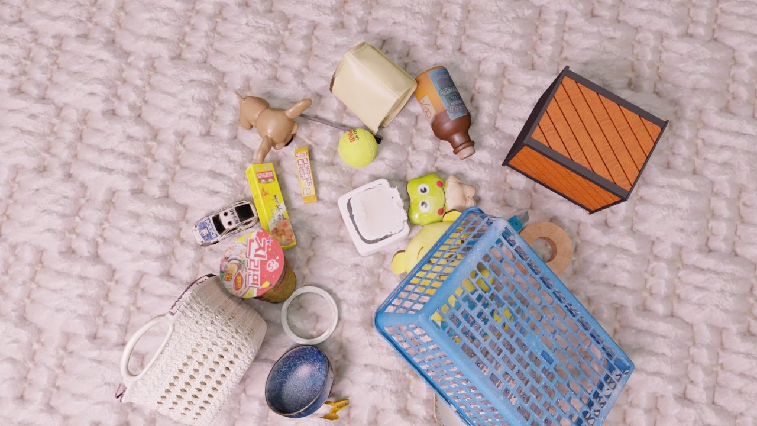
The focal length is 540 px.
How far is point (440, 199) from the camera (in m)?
0.89
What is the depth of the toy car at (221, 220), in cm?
90.3
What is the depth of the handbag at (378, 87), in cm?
90.5
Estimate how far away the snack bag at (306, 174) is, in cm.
92.5
